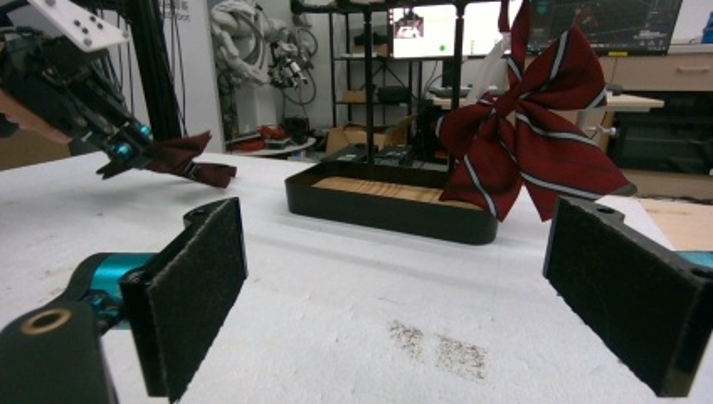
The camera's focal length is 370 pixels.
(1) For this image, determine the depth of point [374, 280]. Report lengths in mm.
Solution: 244 mm
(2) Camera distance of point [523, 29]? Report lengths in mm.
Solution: 269 mm
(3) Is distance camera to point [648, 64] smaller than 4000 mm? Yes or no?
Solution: Yes
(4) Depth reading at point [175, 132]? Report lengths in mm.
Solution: 1412 mm
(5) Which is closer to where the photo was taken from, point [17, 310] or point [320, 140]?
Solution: Point [17, 310]
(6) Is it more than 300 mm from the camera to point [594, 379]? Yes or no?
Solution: No
